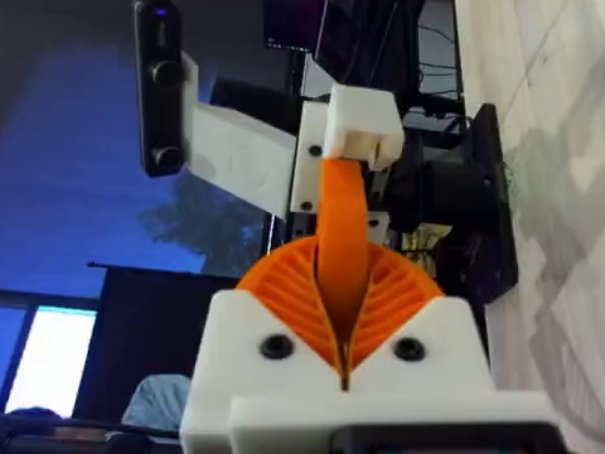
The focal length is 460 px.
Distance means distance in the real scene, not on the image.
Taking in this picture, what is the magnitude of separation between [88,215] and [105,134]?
451mm

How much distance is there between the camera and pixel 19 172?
244.0 cm

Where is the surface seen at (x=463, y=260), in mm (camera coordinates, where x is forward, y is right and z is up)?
(477, 169, -35)

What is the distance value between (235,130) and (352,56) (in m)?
0.82

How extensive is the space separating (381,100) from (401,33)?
0.67 metres

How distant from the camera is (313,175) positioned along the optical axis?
28.4cm

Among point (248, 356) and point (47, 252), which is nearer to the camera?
point (248, 356)

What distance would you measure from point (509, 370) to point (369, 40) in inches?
31.49

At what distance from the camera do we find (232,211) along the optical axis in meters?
2.50

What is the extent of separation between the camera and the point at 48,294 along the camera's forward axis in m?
2.31

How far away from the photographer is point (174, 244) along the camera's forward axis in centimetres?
242.5

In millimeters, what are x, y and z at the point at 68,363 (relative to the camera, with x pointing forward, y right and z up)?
(2264, -1101, -647)

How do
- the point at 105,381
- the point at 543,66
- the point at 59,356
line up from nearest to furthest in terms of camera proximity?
1. the point at 543,66
2. the point at 105,381
3. the point at 59,356

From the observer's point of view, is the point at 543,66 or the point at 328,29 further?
the point at 328,29

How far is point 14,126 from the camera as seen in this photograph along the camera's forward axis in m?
2.50

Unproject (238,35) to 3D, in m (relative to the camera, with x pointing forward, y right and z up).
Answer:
(2.768, -0.378, 1.143)

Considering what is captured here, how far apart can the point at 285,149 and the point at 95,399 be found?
1.78 m

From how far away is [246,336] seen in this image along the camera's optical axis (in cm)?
12.0

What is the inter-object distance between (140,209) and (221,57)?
1.01 m

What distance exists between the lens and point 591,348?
0.913 feet

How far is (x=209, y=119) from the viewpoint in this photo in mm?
324

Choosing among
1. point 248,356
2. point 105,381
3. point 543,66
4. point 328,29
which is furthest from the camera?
point 105,381

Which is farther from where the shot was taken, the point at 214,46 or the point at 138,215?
the point at 214,46
